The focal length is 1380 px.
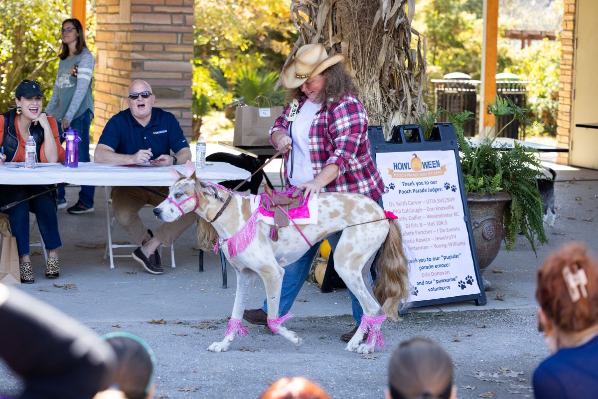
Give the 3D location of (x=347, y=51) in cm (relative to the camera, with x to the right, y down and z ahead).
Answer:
(37, -112, 1047)

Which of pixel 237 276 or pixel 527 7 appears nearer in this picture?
pixel 237 276

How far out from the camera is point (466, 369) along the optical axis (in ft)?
25.6

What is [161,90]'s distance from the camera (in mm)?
16447

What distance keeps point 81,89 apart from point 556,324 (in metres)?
10.8

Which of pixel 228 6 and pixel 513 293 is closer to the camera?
pixel 513 293

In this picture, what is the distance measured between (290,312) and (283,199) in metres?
2.00

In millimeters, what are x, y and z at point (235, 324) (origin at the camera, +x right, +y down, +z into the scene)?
(-370, 735, 8078)

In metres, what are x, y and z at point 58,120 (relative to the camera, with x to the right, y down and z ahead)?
(-2.56, -0.83, 14.65)

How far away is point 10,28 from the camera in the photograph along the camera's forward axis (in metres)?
27.7

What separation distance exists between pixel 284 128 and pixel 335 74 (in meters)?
0.60

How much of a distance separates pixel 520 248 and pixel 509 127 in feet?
45.9

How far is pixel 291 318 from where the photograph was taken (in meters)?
9.47

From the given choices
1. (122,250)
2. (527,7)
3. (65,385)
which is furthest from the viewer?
(527,7)

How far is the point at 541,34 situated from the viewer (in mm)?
45642

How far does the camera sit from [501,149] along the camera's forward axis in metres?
10.9

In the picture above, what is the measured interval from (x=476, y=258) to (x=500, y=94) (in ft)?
65.0

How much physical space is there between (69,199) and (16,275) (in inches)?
259

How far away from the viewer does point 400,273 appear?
819cm

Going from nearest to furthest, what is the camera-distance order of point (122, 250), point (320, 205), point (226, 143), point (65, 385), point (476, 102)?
1. point (65, 385)
2. point (320, 205)
3. point (122, 250)
4. point (226, 143)
5. point (476, 102)

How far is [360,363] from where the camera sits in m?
7.90

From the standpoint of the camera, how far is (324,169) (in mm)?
7960

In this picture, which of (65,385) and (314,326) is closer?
(65,385)
